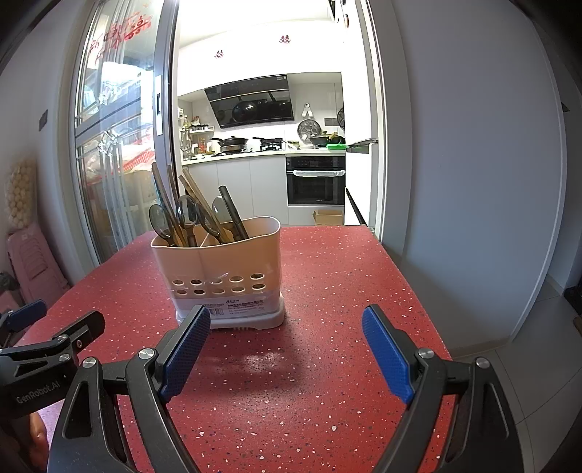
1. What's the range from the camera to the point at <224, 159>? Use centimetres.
Approx. 200.7 cm
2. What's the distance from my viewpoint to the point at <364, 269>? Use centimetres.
Approx. 41.3 cm
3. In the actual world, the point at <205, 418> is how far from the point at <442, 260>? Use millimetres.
Approx. 631 mm
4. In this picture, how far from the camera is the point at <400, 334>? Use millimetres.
Approx. 80 mm
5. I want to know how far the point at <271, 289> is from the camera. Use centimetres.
Approx. 26.8 cm
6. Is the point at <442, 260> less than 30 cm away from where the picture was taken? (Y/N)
N
